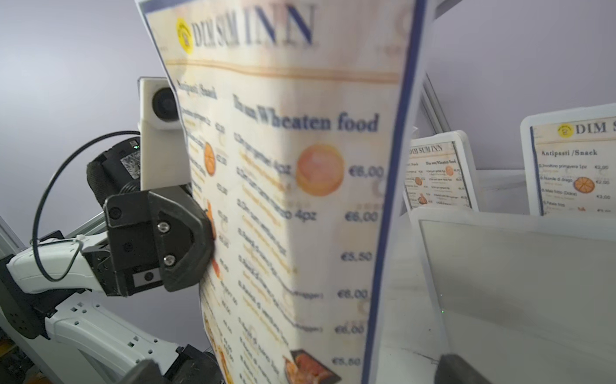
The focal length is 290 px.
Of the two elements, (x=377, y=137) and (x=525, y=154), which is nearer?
(x=377, y=137)

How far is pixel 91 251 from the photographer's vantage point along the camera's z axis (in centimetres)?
31.1

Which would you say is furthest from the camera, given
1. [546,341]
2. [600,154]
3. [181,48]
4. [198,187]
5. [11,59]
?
[11,59]

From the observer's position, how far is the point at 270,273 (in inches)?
3.91

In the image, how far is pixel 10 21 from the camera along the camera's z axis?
0.586m

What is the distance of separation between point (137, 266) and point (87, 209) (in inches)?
22.65

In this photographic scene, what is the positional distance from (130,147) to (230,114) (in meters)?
0.221

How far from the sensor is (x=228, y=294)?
0.464 ft

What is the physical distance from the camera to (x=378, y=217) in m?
0.083

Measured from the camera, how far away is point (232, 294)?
0.137 metres

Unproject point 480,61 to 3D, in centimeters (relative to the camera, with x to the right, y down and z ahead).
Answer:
(36.6, -25.9, 65.6)

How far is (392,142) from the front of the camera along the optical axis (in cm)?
7.6

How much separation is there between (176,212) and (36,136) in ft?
2.217

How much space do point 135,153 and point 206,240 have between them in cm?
17.2

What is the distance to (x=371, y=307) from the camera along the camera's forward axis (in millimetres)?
92

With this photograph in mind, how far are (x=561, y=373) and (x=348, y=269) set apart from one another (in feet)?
0.642

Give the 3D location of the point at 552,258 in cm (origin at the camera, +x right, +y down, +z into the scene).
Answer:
(13.9, 3.6, 17.2)

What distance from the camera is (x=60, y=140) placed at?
616mm

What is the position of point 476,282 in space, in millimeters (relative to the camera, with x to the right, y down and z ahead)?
(136, 70, 242)

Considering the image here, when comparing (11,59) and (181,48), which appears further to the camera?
(11,59)

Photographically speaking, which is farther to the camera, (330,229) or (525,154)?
(525,154)

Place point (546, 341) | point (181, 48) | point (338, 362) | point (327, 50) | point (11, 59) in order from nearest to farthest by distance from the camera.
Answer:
point (327, 50)
point (338, 362)
point (181, 48)
point (546, 341)
point (11, 59)

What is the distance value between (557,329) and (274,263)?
190mm
